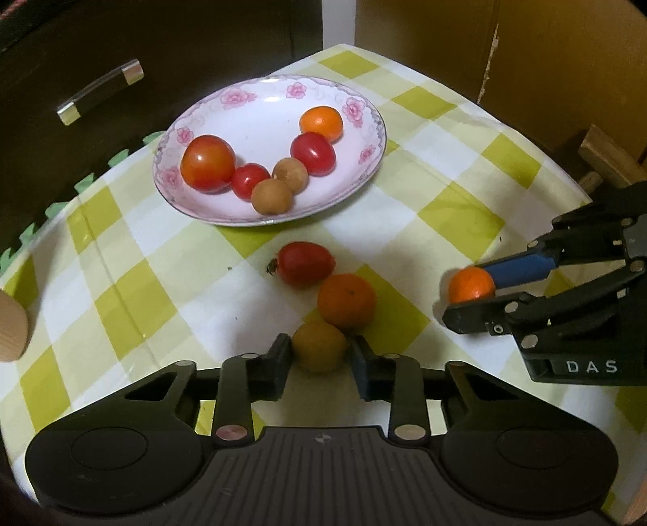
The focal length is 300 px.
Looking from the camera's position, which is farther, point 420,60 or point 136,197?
point 420,60

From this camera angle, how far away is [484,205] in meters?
0.218

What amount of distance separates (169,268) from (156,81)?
204 millimetres

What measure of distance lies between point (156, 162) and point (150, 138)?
0.105 m

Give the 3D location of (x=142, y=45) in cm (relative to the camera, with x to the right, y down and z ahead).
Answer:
(-17.1, -21.6, 18.6)

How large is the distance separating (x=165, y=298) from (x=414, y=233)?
177 mm

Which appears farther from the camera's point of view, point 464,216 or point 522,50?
point 522,50

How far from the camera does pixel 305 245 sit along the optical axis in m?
0.178

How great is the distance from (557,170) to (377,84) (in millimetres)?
224

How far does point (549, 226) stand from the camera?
0.683 ft

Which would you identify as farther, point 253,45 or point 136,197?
point 253,45

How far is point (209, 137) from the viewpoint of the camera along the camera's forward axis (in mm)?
188

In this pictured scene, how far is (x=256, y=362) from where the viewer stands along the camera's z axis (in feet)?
0.361

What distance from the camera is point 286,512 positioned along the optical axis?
0.123 feet

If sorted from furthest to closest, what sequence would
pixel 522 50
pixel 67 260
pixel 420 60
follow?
pixel 420 60 > pixel 522 50 > pixel 67 260

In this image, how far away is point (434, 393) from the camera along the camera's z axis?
0.092 metres

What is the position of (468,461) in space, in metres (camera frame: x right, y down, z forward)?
(0.029, 0.038, 0.047)

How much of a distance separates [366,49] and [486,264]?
0.897 m

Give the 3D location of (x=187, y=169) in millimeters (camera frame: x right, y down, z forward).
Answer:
(-92, -71, 184)

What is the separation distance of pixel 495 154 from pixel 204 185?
0.262 metres

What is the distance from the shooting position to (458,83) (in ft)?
1.964

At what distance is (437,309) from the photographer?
7.10 inches

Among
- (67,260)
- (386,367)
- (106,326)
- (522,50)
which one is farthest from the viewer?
(522,50)
